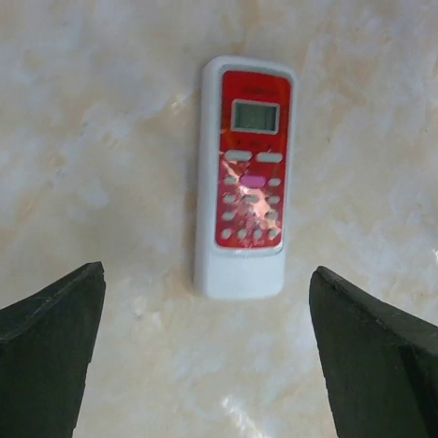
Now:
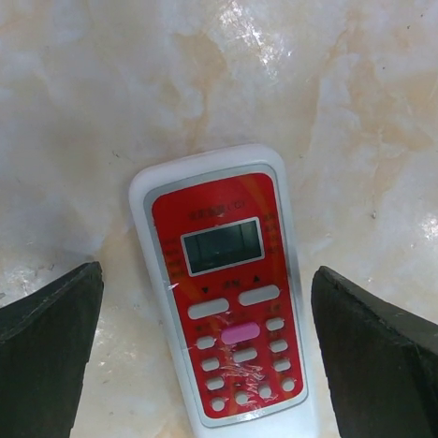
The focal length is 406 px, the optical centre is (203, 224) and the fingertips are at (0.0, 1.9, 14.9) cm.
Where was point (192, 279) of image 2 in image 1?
[232, 132]
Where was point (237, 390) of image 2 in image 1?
[240, 226]
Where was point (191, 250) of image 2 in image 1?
[236, 112]
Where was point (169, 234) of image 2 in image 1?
[228, 96]
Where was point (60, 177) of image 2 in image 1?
[149, 52]
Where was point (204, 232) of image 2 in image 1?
[247, 103]
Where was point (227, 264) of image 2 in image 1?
[255, 129]
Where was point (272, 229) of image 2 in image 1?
[285, 117]
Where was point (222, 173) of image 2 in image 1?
[266, 70]
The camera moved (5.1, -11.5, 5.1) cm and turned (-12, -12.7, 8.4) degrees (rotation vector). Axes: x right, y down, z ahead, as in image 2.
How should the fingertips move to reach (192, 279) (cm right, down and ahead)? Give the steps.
In image 1: (232, 132)
Lens distortion: small
Without the rotation = (232, 132) rotated by (12, 12.7, -8.4) degrees = (309, 20)
Shift in y = 20 - 279 = -259 px
Pixels from centre = 20 - 224 = -204 px
Depth = (focal length * move down - pixels from centre * move ahead) / shift = (406 * (-11.5) - (-204) * 5.1) / (-259) = (-4669 - (-1040.4)) / (-259) = -3628.6 / (-259) = 14.0 cm
Right of the camera = (x - centre x) * depth / focal length = (192 - 203) * 14.0 / 406 = -0.4 cm
Down from the camera = (y - centre y) * depth / focal length = (279 - 224) * 14.0 / 406 = 1.9 cm
Offset = (right, down, depth) - fingertips = (-0.4, 1.9, 14.0) - (0.0, 1.9, 14.9) = (-0.4, 0.0, -0.9) cm
Would the fingertips close on that exact spot? yes
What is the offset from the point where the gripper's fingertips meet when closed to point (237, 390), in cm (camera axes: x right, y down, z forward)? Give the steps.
In image 1: (240, 226)
Lens distortion: small
Without the rotation = (240, 226) rotated by (12, 12.7, -8.4) degrees = (330, 125)
Shift in y = 125 - 390 = -265 px
Pixels from centre = 125 - 224 = -99 px
Depth = (focal length * move down - pixels from centre * move ahead) / shift = (406 * (-11.5) - (-99) * 5.1) / (-265) = (-4669 - (-504.9)) / (-265) = -4164.1 / (-265) = 15.7 cm
Right of the camera = (x - centre x) * depth / focal length = (237 - 203) * 15.7 / 406 = 1.3 cm
Down from the camera = (y - centre y) * depth / focal length = (390 - 224) * 15.7 / 406 = 6.4 cm
Offset = (right, down, depth) - fingertips = (1.3, 6.4, 15.7) - (0.0, 1.9, 14.9) = (1.3, 4.5, 0.8) cm
Would the fingertips close on that exact spot? no
